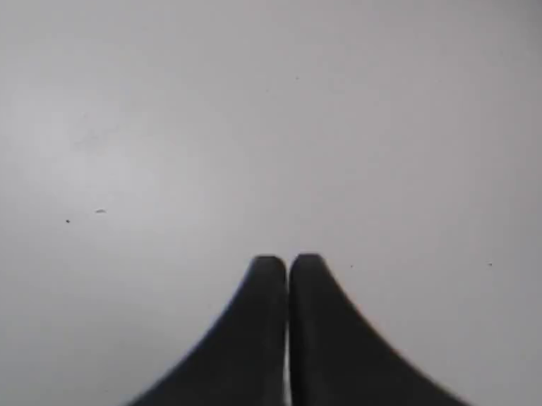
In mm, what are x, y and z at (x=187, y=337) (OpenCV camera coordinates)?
(-33, 52, 257)

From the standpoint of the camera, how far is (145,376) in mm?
252

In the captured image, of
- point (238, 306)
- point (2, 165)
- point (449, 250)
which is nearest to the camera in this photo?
point (238, 306)

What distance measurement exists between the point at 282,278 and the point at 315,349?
0.024 m

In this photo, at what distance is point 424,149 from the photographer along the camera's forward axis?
0.948ft

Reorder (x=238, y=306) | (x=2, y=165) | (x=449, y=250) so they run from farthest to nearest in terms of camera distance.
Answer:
(x=449, y=250) → (x=2, y=165) → (x=238, y=306)

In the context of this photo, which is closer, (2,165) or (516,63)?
(2,165)

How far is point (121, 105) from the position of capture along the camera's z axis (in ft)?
0.841

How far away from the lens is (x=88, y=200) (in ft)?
0.823

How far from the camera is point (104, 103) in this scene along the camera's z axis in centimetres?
25.5

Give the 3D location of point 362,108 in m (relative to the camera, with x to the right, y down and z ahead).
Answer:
(0.041, -0.043, 0.282)

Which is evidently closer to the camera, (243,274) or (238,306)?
(238,306)

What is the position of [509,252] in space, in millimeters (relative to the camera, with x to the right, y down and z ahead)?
(110, 23, 295)

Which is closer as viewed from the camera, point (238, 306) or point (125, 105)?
point (238, 306)

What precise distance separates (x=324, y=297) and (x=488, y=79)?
23.5cm

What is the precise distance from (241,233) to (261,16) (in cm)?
9.5

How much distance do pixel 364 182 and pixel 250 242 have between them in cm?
5.8

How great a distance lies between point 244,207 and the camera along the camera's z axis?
0.266 metres

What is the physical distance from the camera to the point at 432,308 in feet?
0.930

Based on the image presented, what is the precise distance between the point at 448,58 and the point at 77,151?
0.567ft

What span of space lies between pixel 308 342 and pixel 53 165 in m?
0.188

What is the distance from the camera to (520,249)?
297mm

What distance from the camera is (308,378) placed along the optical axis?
7.9cm
